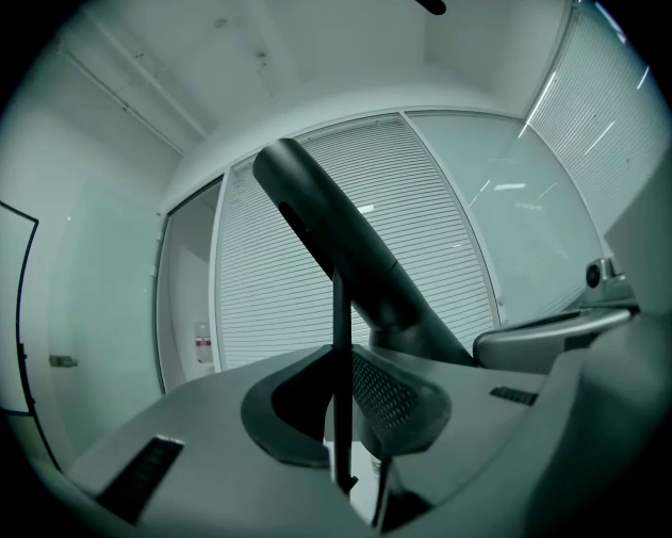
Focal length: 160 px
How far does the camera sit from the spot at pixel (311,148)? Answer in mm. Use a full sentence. Relative to the camera, the spot at pixel (311,148) sits at a depth of 807mm.
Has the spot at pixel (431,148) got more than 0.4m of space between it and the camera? Yes
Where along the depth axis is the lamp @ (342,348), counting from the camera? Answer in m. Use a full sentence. From the lens, the lamp @ (342,348) is about 0.100m away.
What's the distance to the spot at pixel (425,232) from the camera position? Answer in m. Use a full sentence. The distance between the lens and the spot at pixel (425,232) is 0.577m.
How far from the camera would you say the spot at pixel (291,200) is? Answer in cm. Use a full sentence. Along the camera's viewing axis, the spot at pixel (291,200) is 10.8cm out.
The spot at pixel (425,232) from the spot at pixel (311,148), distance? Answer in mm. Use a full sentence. The real-world distance between the spot at pixel (425,232) and the spot at pixel (311,148) is approximately 786mm.
